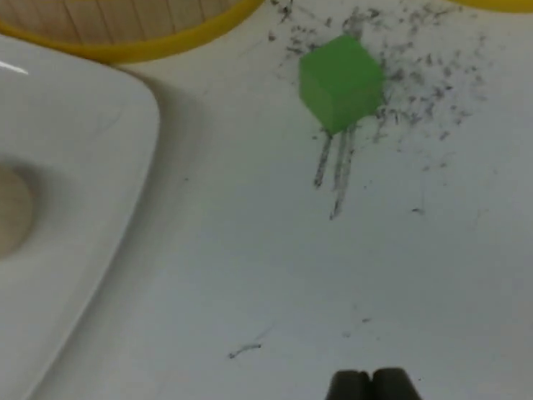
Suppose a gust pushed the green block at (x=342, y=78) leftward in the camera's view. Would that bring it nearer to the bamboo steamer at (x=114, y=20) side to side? Yes
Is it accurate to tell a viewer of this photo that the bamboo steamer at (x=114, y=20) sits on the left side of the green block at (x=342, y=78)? Yes
